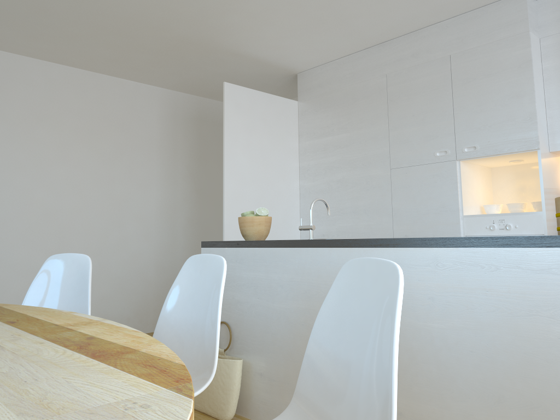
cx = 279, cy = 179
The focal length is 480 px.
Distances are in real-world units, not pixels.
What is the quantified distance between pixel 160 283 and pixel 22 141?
2.00m

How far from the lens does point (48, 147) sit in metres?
4.62

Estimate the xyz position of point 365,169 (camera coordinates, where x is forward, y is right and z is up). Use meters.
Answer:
(4.39, 0.77, 0.09)

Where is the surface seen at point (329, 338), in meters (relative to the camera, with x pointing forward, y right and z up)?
(1.25, 0.13, -0.41)

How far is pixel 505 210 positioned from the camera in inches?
158

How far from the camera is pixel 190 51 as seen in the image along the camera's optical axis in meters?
4.50

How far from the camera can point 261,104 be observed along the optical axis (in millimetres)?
4725

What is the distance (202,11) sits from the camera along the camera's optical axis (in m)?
3.72

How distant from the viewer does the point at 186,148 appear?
18.7ft

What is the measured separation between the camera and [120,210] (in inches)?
199

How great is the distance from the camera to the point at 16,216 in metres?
4.36

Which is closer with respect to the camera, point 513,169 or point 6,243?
point 513,169

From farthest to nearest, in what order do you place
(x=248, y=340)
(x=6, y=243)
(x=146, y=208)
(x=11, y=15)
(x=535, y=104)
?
(x=146, y=208)
(x=6, y=243)
(x=11, y=15)
(x=535, y=104)
(x=248, y=340)

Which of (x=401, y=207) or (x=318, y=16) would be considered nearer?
(x=318, y=16)

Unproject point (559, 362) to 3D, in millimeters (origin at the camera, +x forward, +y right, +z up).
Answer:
(1548, 895, -587)

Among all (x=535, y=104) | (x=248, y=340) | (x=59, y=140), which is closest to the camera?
(x=248, y=340)

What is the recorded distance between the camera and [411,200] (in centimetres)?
402

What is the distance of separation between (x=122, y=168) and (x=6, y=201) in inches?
45.2

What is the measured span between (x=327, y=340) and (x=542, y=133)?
9.40 ft

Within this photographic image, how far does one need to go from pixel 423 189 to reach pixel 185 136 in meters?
2.93

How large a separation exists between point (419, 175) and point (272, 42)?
173cm

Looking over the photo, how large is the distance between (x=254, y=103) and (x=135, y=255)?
2048 mm
